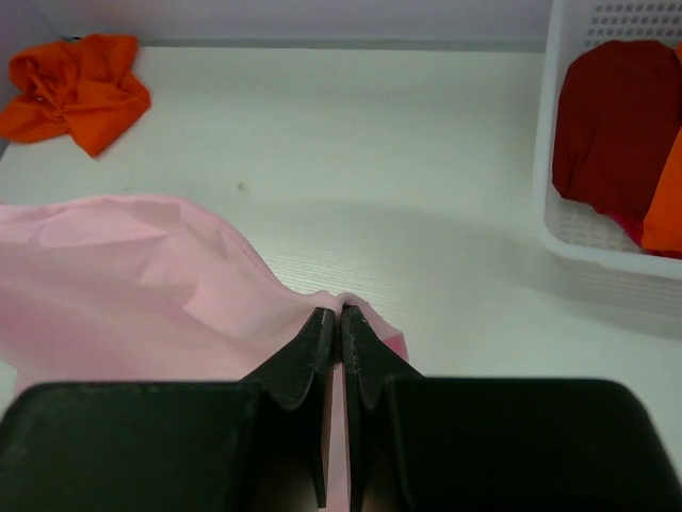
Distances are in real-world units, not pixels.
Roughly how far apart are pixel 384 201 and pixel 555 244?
0.223 m

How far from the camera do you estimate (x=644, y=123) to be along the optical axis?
1.344 ft

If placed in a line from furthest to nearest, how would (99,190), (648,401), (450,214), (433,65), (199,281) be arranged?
(99,190)
(433,65)
(450,214)
(648,401)
(199,281)

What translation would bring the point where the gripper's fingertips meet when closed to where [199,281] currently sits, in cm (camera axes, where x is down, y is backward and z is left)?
(-0.1, -15.4, 9.9)

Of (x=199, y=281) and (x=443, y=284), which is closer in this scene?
(x=199, y=281)

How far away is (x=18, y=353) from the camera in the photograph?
12.66 inches

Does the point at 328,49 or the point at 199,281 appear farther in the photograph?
the point at 328,49

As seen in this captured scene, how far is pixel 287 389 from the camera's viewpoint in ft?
0.244

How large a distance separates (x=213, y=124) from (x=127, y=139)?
0.154 m

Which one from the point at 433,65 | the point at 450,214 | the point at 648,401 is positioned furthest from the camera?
the point at 433,65

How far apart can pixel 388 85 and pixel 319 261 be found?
0.920 feet

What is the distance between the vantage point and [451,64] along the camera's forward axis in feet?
1.945

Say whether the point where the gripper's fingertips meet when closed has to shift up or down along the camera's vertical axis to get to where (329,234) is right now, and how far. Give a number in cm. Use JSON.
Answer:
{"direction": "up", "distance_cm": 4.6}

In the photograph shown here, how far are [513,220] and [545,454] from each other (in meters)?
0.504

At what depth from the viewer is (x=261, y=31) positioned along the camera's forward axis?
0.694 meters

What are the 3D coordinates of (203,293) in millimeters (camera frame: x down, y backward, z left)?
(28, -302, 97)

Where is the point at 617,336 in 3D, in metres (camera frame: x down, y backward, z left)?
(0.084, -0.423, -0.286)

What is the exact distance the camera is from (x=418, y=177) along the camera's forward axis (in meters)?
0.540

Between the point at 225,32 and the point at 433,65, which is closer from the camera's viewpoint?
the point at 433,65

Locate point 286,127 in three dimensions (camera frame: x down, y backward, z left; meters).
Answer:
(-0.186, -0.616, 0.075)

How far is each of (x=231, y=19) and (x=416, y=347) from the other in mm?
599

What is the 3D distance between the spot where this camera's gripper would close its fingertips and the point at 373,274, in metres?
0.358

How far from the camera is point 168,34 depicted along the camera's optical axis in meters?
0.750

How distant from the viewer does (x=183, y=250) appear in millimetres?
307

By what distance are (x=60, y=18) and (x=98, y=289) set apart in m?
0.751

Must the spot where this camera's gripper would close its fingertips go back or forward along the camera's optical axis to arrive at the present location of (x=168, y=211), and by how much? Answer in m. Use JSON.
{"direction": "forward", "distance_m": 0.161}

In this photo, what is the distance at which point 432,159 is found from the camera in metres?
0.545
